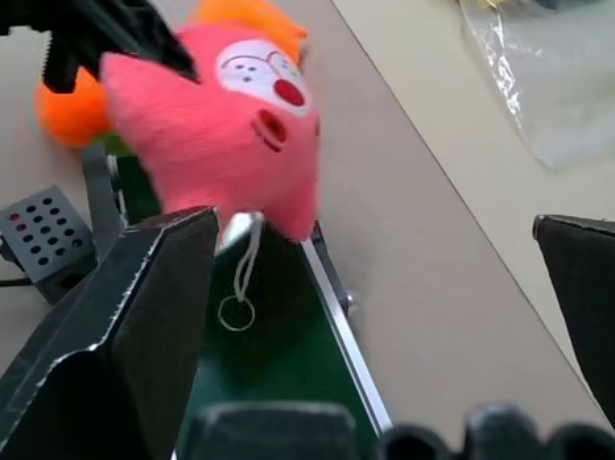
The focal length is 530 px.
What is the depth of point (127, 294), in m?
0.062
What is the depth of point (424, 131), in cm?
42.3
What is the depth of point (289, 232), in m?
0.223
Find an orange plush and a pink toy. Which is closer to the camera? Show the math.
Orange plush: pixel (74, 119), depth ~ 33.7 cm
Pink toy: pixel (226, 143), depth ~ 17.7 cm
Depths: 17.7 < 33.7
Answer: pink toy
